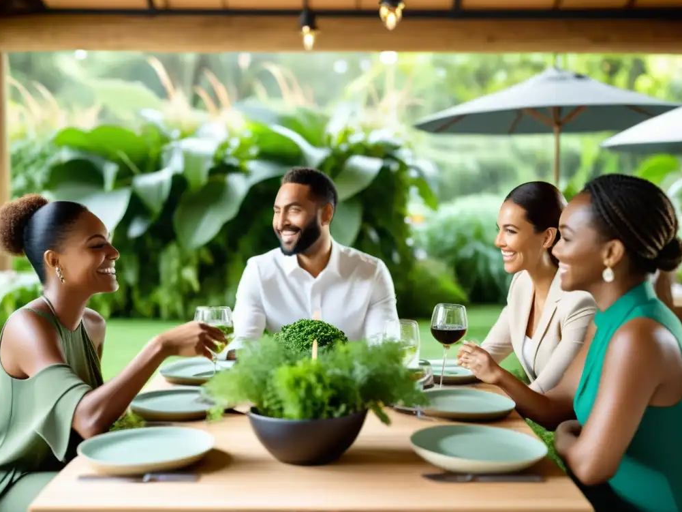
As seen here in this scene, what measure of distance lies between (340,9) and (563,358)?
3.89 meters

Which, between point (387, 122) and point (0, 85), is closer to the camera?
point (0, 85)

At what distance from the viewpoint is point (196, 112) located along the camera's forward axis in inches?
354

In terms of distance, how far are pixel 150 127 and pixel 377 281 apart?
13.7 ft

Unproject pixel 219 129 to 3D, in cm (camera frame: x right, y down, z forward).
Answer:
(-108, -112, 664)

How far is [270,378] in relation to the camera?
1405mm

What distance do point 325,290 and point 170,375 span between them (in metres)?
1.00

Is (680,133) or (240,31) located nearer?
(680,133)

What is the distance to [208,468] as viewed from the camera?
143 centimetres

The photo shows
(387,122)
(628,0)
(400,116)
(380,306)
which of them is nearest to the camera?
(380,306)

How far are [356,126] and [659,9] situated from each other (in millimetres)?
2949

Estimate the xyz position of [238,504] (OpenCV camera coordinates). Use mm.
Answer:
(-172, 418, 1259)

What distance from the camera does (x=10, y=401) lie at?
5.94 feet

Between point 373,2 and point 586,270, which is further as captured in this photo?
point 373,2

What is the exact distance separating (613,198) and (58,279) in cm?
136

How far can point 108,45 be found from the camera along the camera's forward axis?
5.53 metres

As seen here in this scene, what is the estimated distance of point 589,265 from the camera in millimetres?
1643

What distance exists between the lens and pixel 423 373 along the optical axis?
1735 mm

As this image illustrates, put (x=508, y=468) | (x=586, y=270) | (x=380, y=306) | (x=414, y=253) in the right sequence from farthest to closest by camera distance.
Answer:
1. (x=414, y=253)
2. (x=380, y=306)
3. (x=586, y=270)
4. (x=508, y=468)

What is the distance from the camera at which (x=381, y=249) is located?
6565 millimetres

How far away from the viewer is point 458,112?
532cm

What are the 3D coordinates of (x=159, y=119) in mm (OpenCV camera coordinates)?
(-1701, -1274, 6997)

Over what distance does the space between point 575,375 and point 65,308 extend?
1.36 metres
